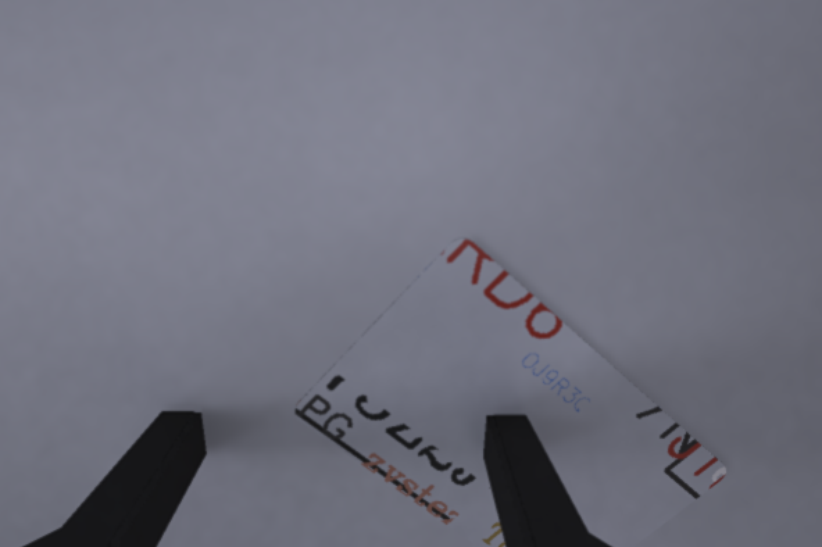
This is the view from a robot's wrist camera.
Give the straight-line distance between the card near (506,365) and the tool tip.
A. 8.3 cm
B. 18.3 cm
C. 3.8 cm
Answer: C. 3.8 cm
